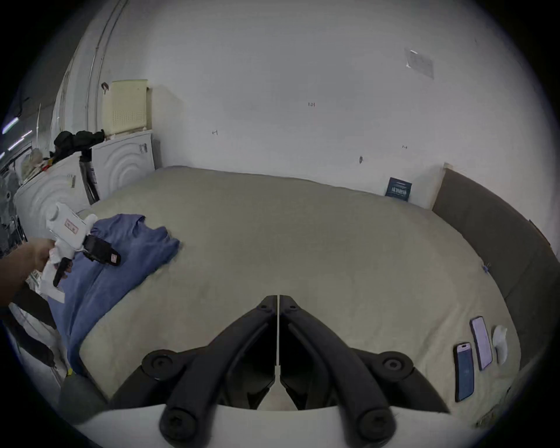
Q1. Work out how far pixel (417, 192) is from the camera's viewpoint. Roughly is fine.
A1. Around 0.86 m.

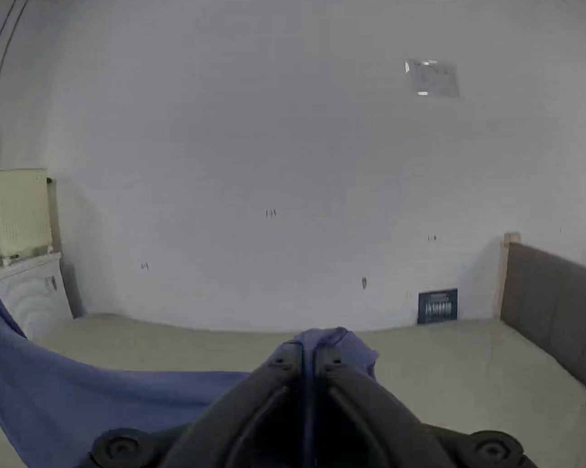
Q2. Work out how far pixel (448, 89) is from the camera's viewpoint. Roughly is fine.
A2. Around 0.79 m.

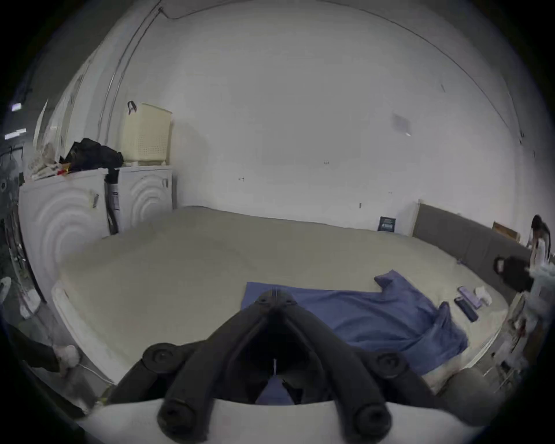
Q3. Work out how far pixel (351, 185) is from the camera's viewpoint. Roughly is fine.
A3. Around 1.19 m.

